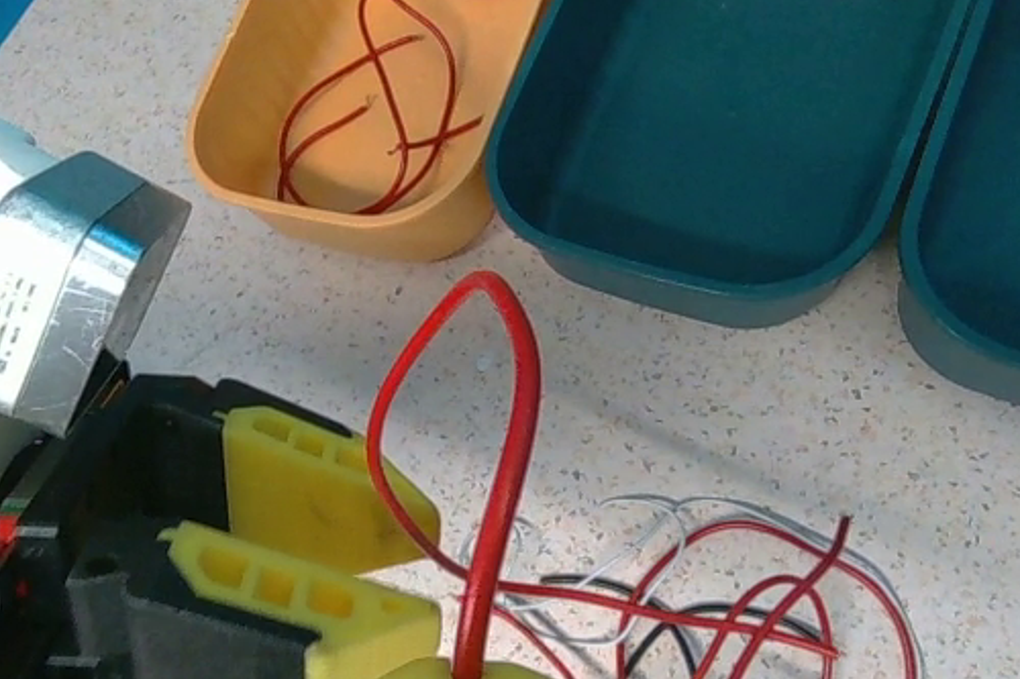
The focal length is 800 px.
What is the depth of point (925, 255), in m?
0.34
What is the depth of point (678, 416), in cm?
35.7
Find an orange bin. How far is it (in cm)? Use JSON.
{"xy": [337, 196], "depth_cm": 44.0}
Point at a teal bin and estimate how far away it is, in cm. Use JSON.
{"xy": [731, 76], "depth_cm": 39.4}
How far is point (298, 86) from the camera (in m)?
0.46
